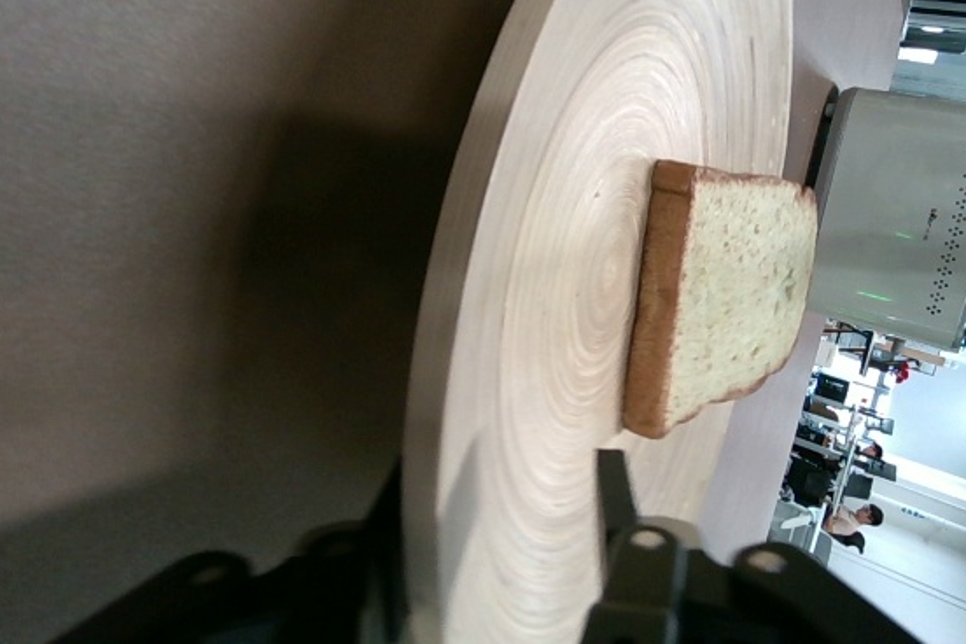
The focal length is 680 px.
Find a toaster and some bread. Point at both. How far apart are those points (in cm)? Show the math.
Toaster: at (912, 217), depth ≈ 65.3 cm
Bread: at (728, 286), depth ≈ 31.2 cm
Gap in the image plane ≈ 26.7 cm
Depth gap = 65.3 - 31.2 = 34.1 cm
Straight-line distance = sqrt(gap in the image plane^2 + depth gap^2) = sqrt(26.7^2 + 34.1^2) = 43.3 cm
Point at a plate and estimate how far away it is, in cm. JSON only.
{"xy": [571, 154], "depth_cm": 19.1}
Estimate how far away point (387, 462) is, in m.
0.194
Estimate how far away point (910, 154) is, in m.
0.650
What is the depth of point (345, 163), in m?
0.154
